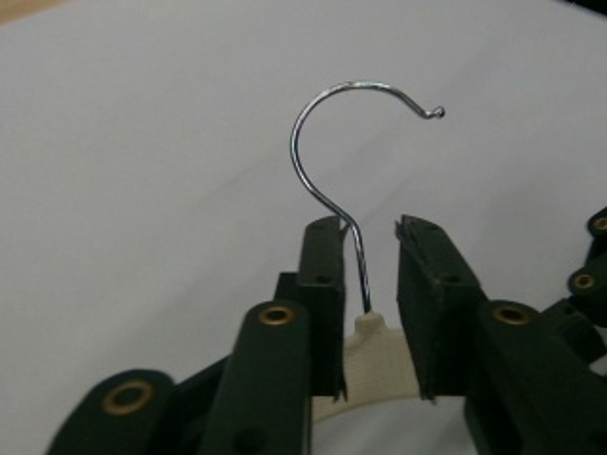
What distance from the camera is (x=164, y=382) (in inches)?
2.47

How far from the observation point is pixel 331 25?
11.79 inches

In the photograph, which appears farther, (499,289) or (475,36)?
(475,36)

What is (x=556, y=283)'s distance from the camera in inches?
6.90

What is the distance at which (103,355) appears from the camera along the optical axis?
16.3 centimetres

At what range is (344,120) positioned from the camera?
24.0 centimetres

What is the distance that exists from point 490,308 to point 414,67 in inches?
9.27

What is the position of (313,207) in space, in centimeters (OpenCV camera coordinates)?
(0.5, -1.0, 20.3)

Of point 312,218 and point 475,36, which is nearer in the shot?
point 312,218

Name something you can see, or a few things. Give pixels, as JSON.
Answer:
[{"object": "metal hook", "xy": [344, 88]}]

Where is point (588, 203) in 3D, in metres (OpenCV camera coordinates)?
(0.145, -0.012, 0.200)

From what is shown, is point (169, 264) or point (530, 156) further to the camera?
point (530, 156)

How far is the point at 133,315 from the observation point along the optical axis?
6.79 inches

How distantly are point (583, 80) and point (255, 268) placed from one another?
0.25 meters

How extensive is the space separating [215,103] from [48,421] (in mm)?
179

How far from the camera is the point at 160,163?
22.2cm

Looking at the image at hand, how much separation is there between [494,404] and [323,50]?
26.4cm

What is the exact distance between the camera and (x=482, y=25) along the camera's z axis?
11.75 inches
